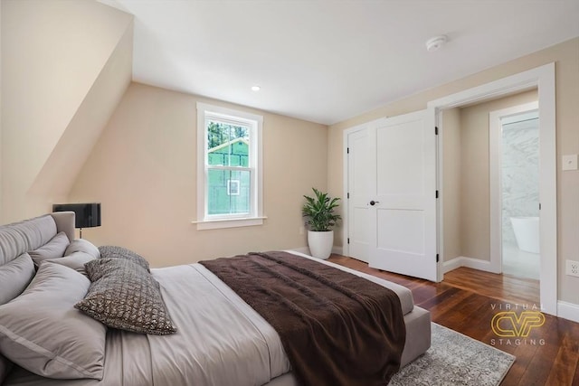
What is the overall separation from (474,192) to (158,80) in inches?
177

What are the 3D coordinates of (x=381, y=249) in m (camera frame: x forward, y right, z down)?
(3.58, 1.33, 0.83)

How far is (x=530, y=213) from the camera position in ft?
15.9

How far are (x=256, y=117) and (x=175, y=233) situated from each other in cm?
206

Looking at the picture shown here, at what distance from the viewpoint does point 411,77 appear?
287 centimetres

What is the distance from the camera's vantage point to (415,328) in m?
1.56

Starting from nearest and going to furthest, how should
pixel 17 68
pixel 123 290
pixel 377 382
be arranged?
pixel 123 290
pixel 377 382
pixel 17 68

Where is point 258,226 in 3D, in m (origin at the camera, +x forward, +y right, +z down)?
(3.92, -0.49, 0.53)

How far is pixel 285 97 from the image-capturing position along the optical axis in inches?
134

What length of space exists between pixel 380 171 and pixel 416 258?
1289 millimetres

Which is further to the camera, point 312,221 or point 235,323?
point 312,221

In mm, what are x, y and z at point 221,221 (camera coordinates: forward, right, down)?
(3545, -980, 415)

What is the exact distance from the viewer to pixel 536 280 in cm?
305

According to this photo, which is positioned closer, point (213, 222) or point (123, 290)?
point (123, 290)

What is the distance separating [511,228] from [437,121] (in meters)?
3.63

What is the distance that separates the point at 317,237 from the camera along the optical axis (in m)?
4.16

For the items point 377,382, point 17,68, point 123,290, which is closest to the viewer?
point 123,290

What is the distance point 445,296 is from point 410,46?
2535 mm

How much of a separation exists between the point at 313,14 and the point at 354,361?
90.1 inches

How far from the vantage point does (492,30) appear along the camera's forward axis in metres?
2.06

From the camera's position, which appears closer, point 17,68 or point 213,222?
point 17,68

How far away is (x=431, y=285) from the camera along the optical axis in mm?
2959

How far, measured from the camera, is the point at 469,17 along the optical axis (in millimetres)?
1912
